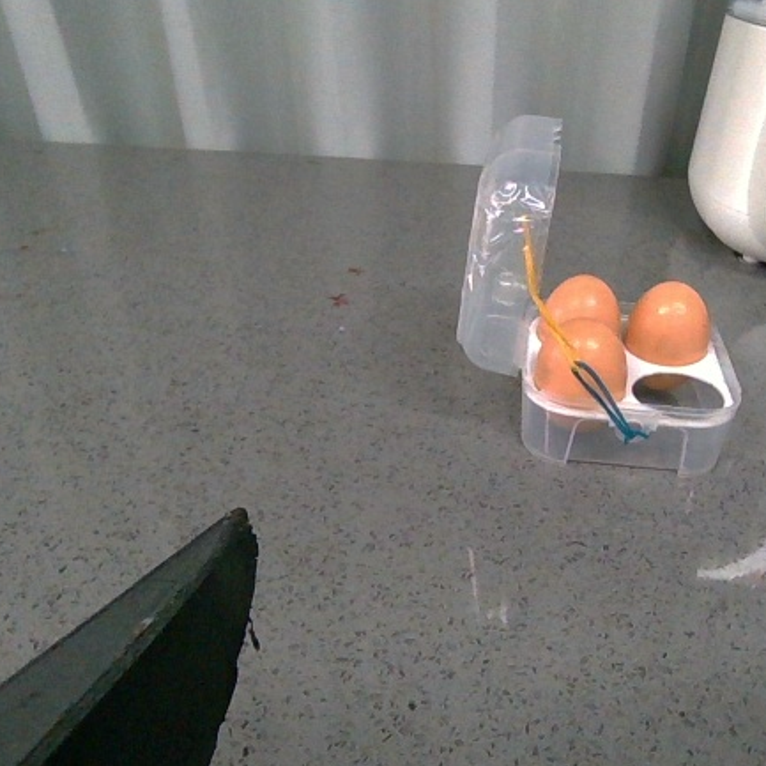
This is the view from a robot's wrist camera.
How far is it, along the gripper's heading, from the fingertips to the egg seen at (597, 345)? (Unit: millimetres) No need to be exact. Just the number. -> 204
What's the distance from the claw tips to the lid seen at (503, 213)? (Unit: millimetres) No need to be exact. Just the number. -> 237
Does the extended centerline of the gripper come within 51 millimeters of the egg seen at (597, 345)? -> no
